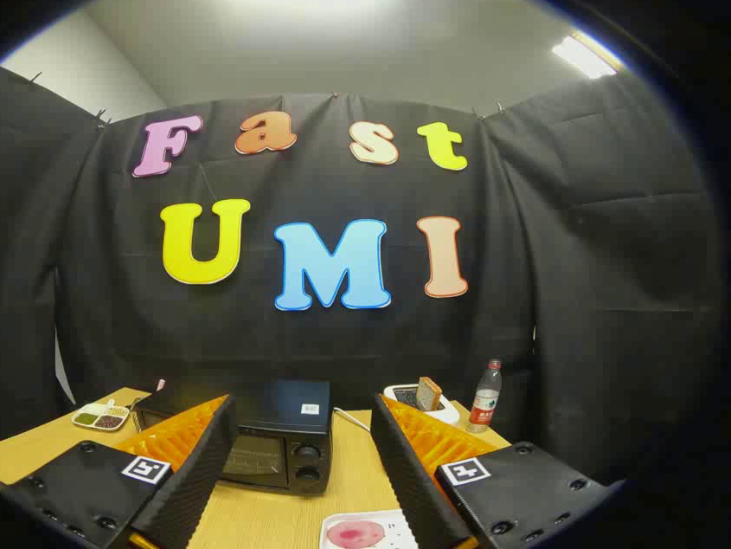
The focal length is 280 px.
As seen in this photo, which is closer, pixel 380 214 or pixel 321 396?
pixel 321 396

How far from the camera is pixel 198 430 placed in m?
0.083

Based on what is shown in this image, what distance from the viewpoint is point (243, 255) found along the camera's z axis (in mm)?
794

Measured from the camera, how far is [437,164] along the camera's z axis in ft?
3.031

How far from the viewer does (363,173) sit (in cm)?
88.9

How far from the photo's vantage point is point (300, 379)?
787 mm

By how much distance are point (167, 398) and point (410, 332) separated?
0.709 m

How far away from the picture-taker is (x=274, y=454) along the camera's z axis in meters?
0.314

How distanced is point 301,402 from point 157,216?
32.66 inches

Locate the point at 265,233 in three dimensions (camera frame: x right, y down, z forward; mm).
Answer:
(-305, -148, 813)

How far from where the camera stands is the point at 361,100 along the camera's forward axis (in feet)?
3.046

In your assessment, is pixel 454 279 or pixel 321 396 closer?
pixel 321 396

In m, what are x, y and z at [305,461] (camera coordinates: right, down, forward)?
(-0.071, 0.317, 0.313)

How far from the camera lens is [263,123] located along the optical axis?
85.8cm

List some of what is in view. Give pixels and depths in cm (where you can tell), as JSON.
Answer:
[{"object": "black box-shaped toaster oven", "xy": [271, 448], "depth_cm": 31.5}, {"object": "clear plastic bottle", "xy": [485, 397]}, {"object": "light wooden table", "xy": [262, 534]}, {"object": "small white sectioned dish", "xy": [100, 417], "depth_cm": 36.4}, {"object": "white toaster", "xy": [423, 403], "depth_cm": 51.1}, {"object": "white square plate", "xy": [368, 539]}]

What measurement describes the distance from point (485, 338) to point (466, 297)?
175 millimetres

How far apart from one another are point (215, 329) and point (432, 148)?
1047mm
